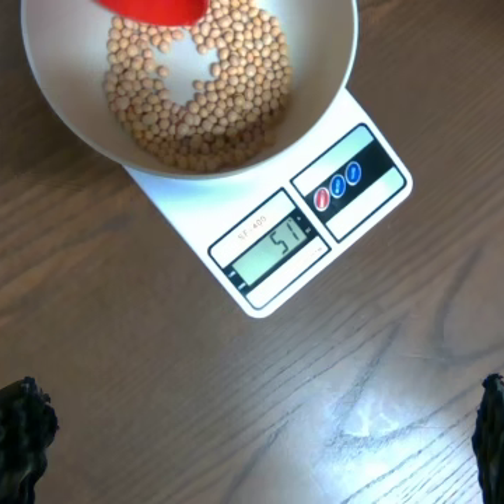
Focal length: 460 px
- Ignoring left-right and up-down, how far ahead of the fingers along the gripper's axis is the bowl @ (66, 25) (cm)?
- Roughly 20.7 centimeters.
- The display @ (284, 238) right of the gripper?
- Yes.
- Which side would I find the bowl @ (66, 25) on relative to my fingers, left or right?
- Left.
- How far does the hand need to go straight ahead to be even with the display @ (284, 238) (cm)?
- Roughly 21.3 centimeters.
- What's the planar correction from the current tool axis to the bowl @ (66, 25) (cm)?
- Left by 11.1 centimeters; up by 7.5 centimeters.
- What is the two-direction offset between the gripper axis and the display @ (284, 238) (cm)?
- Right by 1.2 centimeters; down by 5.6 centimeters.
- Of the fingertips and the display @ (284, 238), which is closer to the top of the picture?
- The display @ (284, 238).
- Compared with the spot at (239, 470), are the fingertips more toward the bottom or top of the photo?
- Top.
